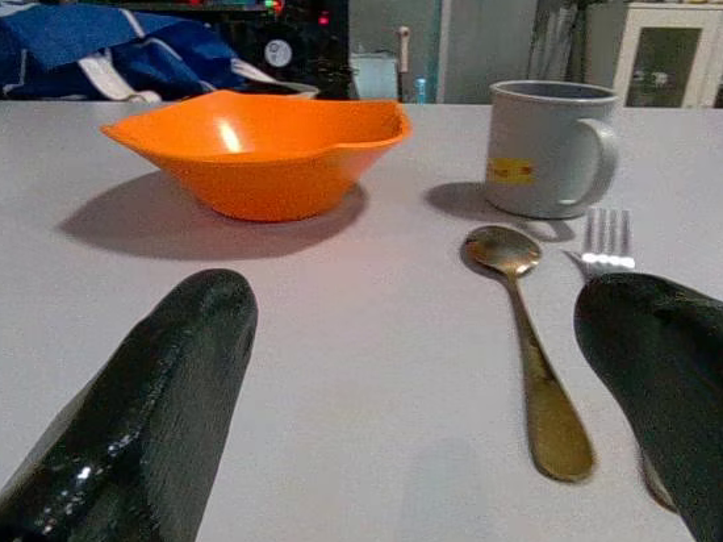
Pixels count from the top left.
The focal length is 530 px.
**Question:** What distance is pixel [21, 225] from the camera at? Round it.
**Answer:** 13 inches.

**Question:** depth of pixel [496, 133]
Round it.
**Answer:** 13 inches.

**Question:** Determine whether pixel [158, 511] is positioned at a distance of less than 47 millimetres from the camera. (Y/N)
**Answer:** N.

